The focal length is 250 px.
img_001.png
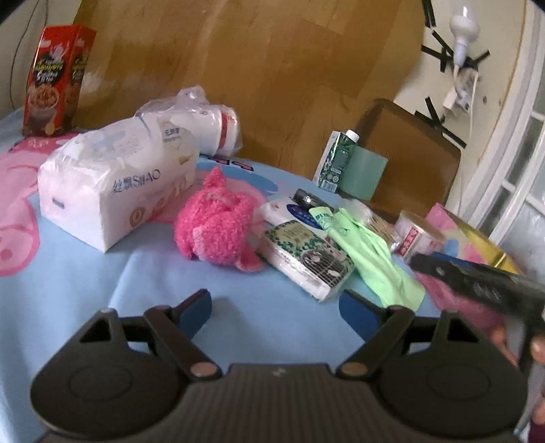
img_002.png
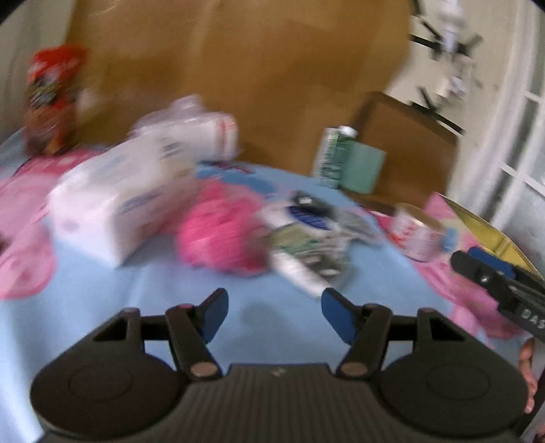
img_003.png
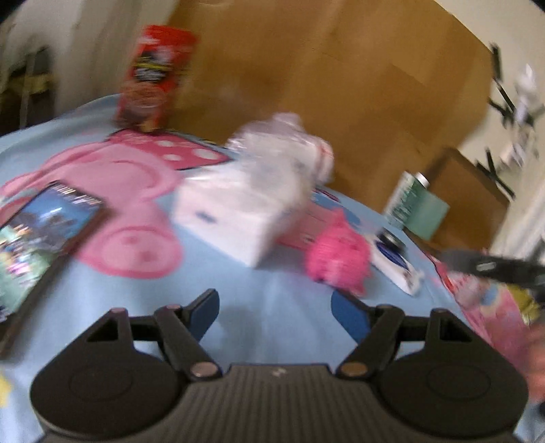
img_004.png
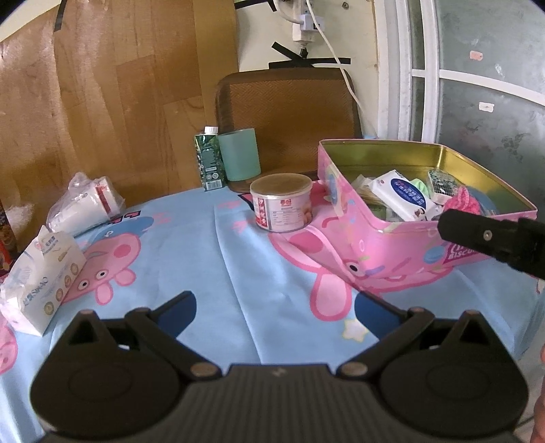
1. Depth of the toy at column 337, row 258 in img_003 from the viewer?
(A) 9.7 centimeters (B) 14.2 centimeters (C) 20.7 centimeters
(C)
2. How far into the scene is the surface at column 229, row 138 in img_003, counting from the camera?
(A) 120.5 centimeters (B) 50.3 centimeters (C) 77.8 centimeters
(B)
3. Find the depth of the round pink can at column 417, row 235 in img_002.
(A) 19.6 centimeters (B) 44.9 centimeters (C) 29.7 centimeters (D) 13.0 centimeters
(C)
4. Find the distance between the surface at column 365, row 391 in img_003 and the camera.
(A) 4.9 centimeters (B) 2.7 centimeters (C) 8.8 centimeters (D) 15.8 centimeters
(A)
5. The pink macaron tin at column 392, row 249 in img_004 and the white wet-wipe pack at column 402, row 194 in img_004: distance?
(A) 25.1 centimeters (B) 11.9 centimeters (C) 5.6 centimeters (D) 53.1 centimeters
(B)
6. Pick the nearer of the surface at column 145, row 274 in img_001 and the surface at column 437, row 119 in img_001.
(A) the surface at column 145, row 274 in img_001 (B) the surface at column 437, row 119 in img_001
(A)
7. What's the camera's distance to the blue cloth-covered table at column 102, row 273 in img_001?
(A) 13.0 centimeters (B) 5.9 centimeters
(A)
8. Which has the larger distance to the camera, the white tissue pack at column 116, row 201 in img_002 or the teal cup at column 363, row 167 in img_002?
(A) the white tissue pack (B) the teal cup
(B)
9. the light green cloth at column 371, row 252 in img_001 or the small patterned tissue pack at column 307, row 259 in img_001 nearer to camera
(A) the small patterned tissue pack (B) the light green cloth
(A)
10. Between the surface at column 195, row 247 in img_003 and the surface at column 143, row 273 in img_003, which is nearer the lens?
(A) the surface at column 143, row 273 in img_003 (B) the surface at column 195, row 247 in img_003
(A)
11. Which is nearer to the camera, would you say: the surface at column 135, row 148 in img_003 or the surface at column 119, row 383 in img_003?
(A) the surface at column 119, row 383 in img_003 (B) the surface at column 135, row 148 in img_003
(A)
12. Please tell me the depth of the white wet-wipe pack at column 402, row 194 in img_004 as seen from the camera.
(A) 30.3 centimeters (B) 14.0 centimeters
(A)
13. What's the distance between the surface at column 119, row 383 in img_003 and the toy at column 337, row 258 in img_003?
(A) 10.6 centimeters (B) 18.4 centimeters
(B)
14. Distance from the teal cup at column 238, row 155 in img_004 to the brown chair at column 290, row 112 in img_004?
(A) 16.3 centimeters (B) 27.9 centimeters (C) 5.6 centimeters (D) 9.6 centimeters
(A)
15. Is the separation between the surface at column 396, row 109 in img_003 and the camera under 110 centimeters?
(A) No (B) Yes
(B)
